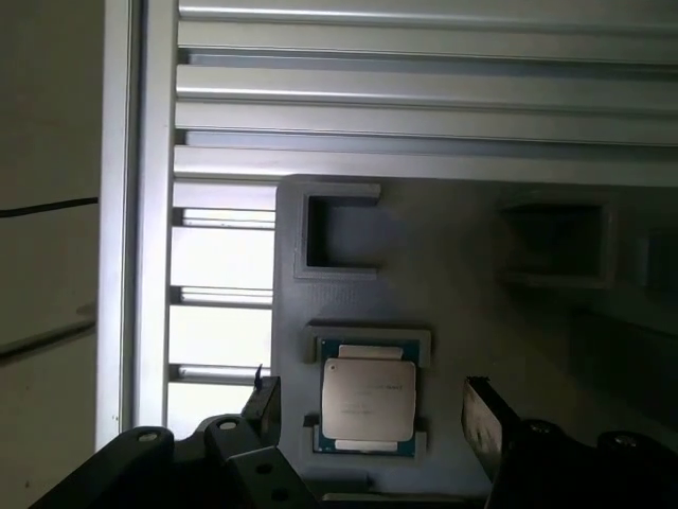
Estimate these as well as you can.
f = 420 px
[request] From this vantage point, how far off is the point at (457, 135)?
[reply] 206 millimeters
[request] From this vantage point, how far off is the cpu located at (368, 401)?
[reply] 189 millimeters
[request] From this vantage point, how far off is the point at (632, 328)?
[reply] 163 millimeters
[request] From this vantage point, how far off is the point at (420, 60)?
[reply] 206 millimeters
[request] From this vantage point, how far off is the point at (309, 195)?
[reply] 164 millimeters
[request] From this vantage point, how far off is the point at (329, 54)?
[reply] 206 millimeters
